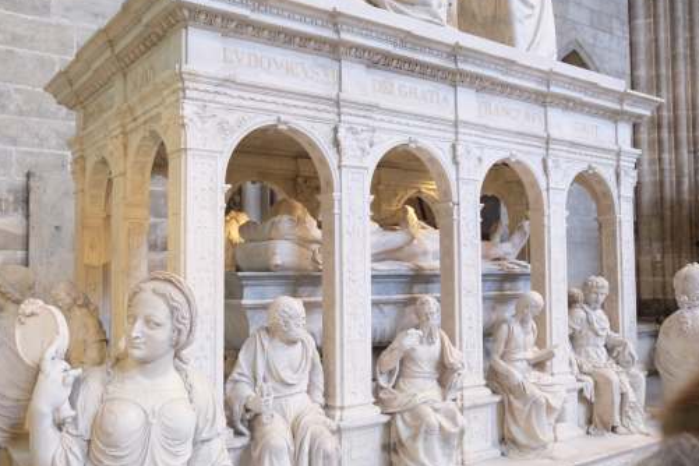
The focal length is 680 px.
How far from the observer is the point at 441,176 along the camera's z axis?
4962 mm

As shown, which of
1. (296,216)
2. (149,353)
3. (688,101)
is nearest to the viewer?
(149,353)

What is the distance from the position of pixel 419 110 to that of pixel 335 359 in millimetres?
1805

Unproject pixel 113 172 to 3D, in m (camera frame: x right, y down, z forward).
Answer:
(-1.63, -0.42, 4.64)

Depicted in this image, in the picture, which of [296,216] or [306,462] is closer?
[306,462]

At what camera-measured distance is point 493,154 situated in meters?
5.21

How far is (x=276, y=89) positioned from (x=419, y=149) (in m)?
1.22

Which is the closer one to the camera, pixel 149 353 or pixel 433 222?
pixel 149 353

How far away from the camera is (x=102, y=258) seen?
553cm

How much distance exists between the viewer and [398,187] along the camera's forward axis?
6957 millimetres

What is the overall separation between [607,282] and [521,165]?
4.31 feet

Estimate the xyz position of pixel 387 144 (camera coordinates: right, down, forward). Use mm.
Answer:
(253, -597, 4583)

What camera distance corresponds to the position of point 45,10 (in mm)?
6668

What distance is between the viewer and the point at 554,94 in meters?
5.55

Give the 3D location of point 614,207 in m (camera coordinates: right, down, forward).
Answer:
(2.39, -0.23, 6.22)

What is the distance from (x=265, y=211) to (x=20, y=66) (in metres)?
2.90

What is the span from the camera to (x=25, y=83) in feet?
21.4

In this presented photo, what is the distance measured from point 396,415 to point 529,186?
91.9 inches

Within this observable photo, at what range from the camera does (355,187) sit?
4.41 meters

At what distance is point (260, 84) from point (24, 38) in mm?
3829

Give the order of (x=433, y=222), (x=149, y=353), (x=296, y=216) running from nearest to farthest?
(x=149, y=353) → (x=296, y=216) → (x=433, y=222)

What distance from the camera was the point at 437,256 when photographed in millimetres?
5892

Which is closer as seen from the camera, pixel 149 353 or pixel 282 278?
pixel 149 353
